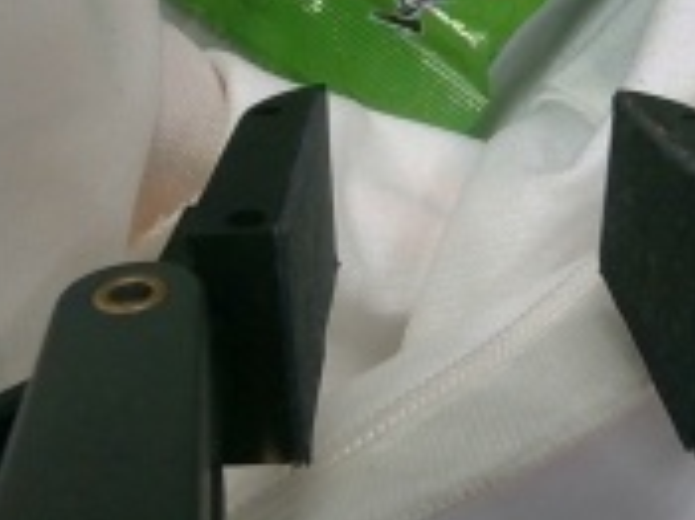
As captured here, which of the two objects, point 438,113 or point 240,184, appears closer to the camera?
point 240,184

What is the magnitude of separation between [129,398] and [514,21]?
144mm

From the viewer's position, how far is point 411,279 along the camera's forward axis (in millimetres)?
155

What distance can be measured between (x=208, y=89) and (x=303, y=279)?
0.346ft

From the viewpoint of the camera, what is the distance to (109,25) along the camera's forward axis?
5.15 inches

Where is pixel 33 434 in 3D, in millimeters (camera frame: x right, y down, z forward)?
(-22, 12, 63)

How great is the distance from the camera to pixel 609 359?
0.104m

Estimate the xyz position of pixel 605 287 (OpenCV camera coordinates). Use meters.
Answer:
(0.034, 0.004, 0.112)

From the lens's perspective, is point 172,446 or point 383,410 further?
point 383,410

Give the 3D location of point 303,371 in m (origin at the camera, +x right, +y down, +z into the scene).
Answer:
(-0.004, 0.011, 0.090)

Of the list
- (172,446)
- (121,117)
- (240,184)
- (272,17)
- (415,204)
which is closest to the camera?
(172,446)

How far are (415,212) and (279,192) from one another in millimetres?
76

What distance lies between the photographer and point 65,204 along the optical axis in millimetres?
122

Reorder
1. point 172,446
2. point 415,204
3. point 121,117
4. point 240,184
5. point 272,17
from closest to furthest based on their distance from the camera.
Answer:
point 172,446 < point 240,184 < point 121,117 < point 415,204 < point 272,17

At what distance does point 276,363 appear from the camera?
0.086m

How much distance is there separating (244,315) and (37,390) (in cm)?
2.2

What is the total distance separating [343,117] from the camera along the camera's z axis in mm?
170

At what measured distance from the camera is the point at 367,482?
0.344 ft

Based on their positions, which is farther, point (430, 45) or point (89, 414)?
point (430, 45)

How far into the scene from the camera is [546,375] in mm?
104

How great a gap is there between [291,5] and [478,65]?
4.5 cm

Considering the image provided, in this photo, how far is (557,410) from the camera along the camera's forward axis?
0.103 m
